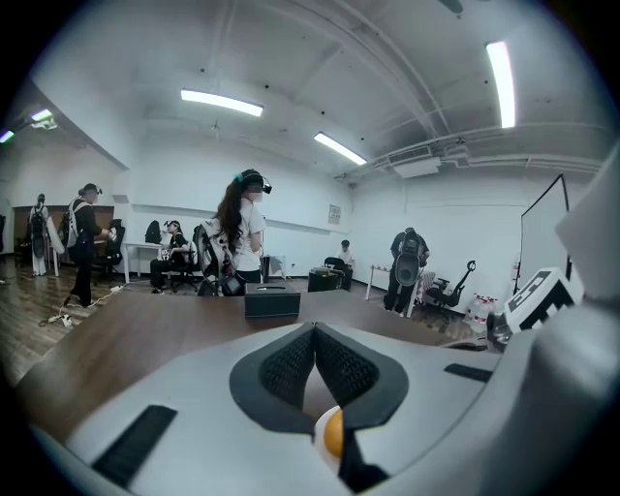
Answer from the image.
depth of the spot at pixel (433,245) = 9.5 feet.
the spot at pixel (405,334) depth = 1.7 feet.
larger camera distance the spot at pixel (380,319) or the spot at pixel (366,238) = The spot at pixel (366,238).
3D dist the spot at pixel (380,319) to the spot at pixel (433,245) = 11.1 feet.
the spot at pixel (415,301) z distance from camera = 8.4 feet.
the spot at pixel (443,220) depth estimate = 8.8 feet.
